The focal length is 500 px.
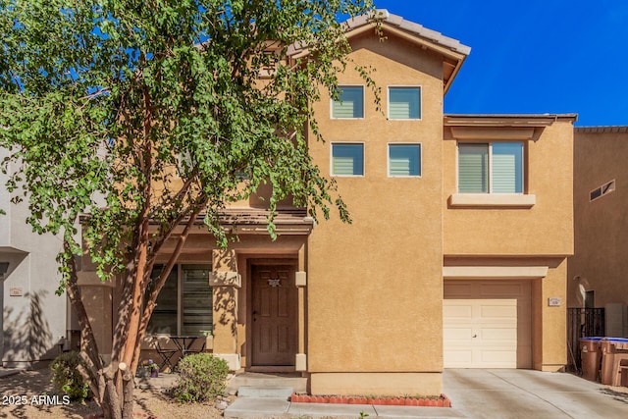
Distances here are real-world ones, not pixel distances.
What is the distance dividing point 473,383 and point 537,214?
421 centimetres

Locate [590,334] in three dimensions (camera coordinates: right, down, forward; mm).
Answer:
(7236, 3265, 13055)

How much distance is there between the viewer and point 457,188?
11953mm

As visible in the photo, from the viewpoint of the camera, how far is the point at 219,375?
9117mm

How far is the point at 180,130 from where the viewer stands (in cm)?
632

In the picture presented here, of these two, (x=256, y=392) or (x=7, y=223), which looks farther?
(x=7, y=223)

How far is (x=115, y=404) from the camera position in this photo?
23.9 feet

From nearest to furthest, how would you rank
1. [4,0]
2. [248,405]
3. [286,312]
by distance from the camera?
1. [4,0]
2. [248,405]
3. [286,312]

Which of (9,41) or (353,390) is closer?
(9,41)

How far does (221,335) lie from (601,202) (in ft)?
40.7

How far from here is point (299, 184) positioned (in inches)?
291

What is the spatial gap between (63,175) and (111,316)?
510 cm

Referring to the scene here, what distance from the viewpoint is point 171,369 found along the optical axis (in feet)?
36.0

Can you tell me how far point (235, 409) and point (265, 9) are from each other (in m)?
6.55

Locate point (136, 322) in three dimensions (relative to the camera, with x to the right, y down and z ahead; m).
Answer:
(-2.69, 1.72, 7.58)

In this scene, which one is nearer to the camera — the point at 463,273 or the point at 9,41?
the point at 9,41

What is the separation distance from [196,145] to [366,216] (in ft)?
15.7

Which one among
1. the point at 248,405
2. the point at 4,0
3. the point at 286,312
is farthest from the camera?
the point at 286,312

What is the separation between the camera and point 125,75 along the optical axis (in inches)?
269

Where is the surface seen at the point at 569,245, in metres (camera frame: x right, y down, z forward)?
(6.03, 0.86, 11.77)

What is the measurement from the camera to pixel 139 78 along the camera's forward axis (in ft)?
22.9

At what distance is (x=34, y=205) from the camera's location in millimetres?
6266

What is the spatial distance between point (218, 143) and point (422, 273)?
17.5 feet
